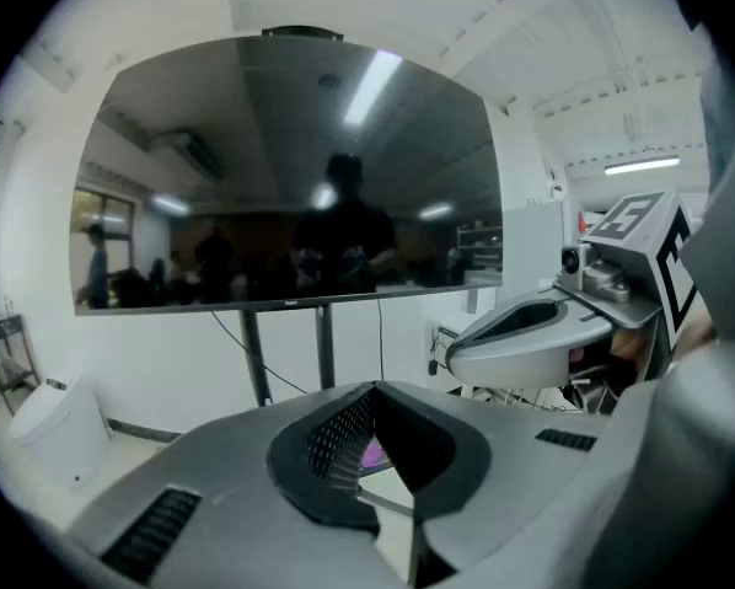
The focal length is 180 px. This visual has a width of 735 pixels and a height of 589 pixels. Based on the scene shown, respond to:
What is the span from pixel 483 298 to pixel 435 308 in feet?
1.35

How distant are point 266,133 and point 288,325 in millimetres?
790

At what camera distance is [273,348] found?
87.6 centimetres

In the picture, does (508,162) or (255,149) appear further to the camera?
(508,162)

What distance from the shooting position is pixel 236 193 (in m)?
0.28

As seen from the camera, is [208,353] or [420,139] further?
[208,353]

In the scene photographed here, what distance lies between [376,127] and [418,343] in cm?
102.9

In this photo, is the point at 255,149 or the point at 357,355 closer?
the point at 255,149

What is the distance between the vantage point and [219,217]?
0.28 metres

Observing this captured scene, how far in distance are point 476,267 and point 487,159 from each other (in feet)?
1.17

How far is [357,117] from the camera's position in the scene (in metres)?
0.31

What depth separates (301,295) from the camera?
0.35 metres

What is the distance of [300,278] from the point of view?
0.34 metres

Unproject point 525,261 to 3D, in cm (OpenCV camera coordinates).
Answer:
(107.9, -22.2, 101.5)

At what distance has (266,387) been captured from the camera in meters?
0.51

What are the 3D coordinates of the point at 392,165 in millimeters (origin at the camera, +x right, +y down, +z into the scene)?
(54, -287, 357)

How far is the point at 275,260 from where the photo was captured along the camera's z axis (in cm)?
32.3
